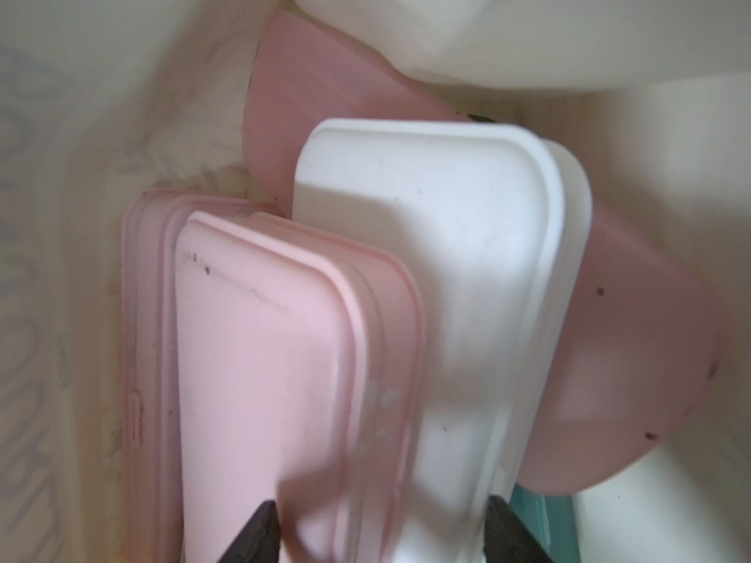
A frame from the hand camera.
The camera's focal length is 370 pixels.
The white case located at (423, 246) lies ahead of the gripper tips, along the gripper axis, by 2.1 cm.
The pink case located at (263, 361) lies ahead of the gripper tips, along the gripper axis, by 1.1 cm.
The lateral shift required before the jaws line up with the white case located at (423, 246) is 1.1 cm right.
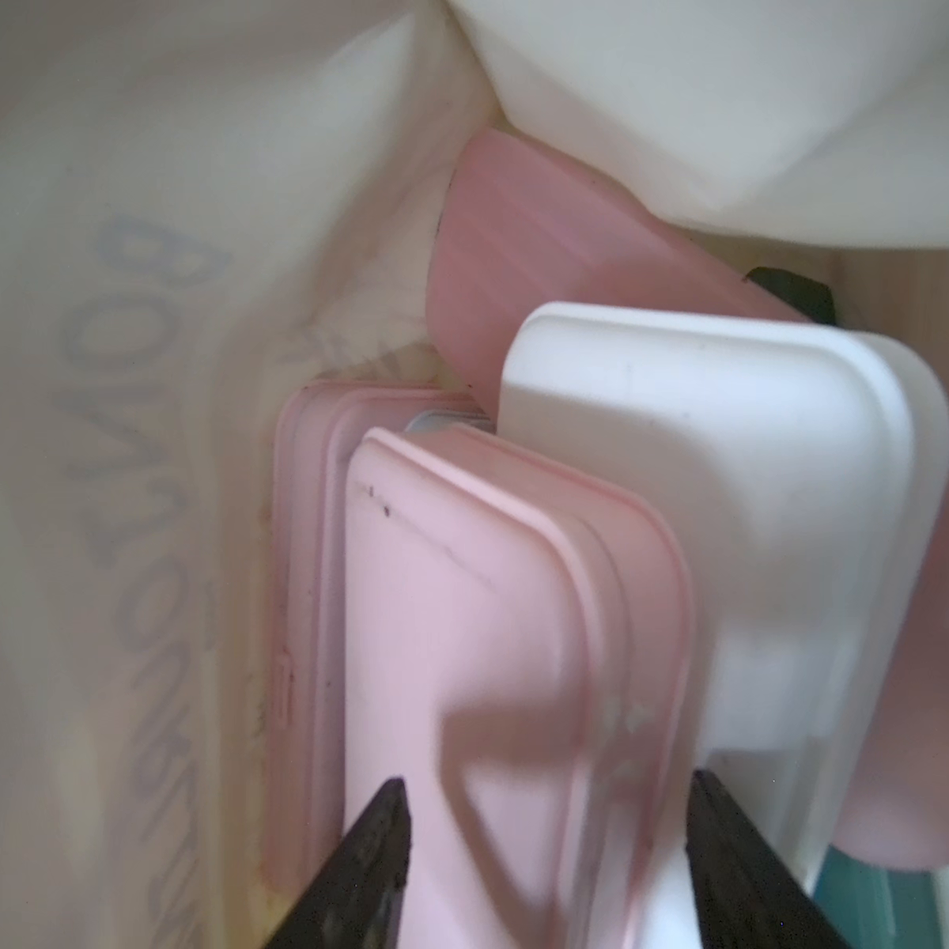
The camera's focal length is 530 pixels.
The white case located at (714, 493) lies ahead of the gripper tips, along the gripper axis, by 1.4 cm.
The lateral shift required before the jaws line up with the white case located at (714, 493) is 2.8 cm right.
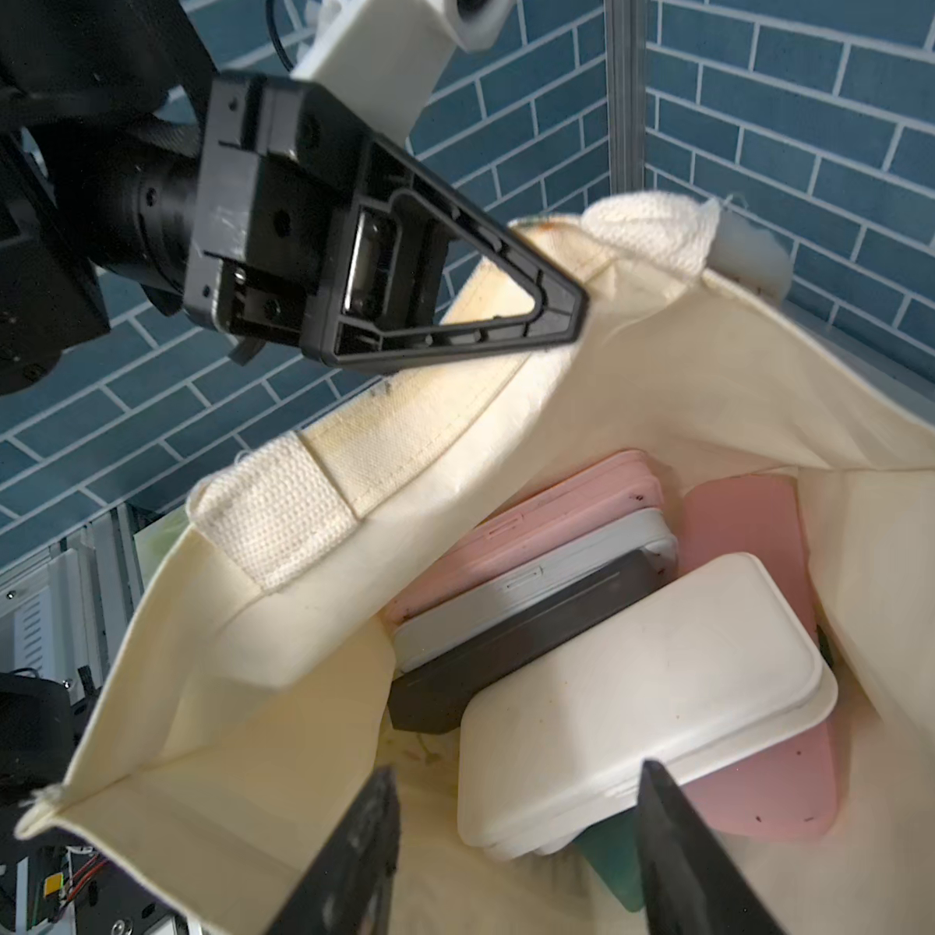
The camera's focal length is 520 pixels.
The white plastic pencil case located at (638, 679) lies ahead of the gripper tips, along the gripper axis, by 13.4 cm.
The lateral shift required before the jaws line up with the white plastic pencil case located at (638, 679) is 6.8 cm right.
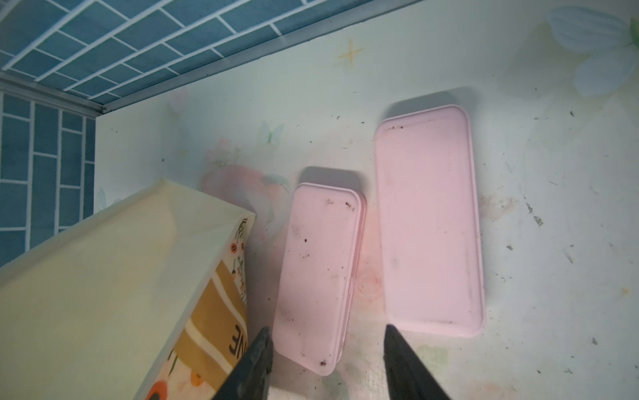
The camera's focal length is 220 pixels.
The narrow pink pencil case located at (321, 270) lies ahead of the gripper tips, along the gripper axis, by 13.8 cm.
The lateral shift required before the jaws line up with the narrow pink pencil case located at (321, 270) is 0.2 cm left.
